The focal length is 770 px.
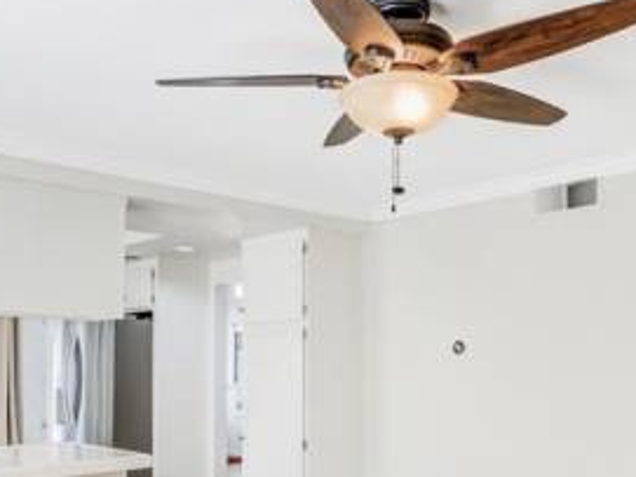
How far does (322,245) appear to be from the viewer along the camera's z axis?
532 cm

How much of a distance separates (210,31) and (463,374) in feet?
9.23

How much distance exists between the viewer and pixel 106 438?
6.21 meters

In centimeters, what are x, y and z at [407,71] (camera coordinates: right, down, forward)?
(26, -46, 233)

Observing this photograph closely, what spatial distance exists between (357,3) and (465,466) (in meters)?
3.38

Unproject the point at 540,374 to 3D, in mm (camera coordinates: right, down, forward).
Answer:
(1282, 798, 4285)

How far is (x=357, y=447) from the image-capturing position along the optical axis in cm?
524

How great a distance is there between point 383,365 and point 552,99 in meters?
2.49

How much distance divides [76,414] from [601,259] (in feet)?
13.7

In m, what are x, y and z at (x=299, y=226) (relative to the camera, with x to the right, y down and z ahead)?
(-0.12, -0.04, 5.29)

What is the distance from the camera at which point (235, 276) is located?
657 centimetres

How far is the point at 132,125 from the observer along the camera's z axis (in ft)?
12.1

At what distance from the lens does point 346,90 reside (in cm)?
232

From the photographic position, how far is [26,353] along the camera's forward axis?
19.6ft

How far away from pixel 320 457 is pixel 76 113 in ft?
8.94

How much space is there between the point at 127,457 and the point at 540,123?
273 cm

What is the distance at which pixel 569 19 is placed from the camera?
209 cm

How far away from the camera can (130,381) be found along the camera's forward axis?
6368mm
